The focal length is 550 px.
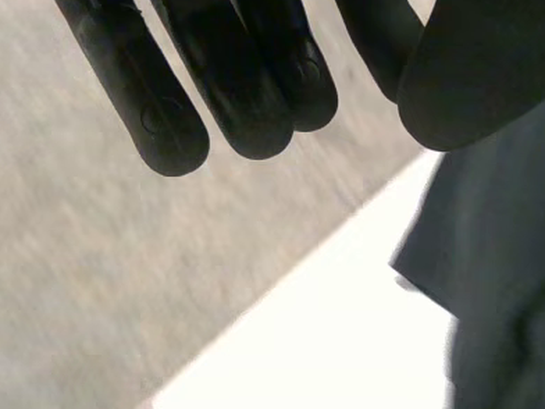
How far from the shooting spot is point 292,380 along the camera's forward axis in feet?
1.60

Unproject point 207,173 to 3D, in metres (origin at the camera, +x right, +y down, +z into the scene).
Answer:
(-0.076, -0.038, 0.661)

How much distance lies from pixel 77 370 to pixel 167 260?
6.05 inches

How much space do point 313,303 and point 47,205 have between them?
308 mm

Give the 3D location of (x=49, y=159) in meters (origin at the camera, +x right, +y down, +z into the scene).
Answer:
(-0.242, -0.050, 0.613)

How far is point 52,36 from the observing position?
1.968 feet

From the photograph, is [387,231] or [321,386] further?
[387,231]

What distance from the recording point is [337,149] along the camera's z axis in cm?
70.0

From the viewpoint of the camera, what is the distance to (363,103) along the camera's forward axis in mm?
703

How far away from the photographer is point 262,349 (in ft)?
1.90

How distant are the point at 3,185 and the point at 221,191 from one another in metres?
0.23

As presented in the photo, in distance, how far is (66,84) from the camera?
23.98 inches

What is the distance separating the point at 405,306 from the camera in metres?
0.46

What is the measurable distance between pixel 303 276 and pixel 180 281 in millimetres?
146

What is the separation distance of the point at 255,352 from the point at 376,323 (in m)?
0.17

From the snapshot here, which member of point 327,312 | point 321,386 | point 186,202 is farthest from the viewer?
point 186,202

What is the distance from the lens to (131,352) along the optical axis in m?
0.66

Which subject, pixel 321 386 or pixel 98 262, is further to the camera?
pixel 98 262

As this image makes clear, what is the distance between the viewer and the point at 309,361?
1.634ft

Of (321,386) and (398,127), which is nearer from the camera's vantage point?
(321,386)

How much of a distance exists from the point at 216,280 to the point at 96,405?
0.19 m

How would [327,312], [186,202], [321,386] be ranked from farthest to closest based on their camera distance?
1. [186,202]
2. [327,312]
3. [321,386]

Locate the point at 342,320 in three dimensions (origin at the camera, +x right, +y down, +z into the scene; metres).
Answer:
(0.066, 0.107, 0.514)
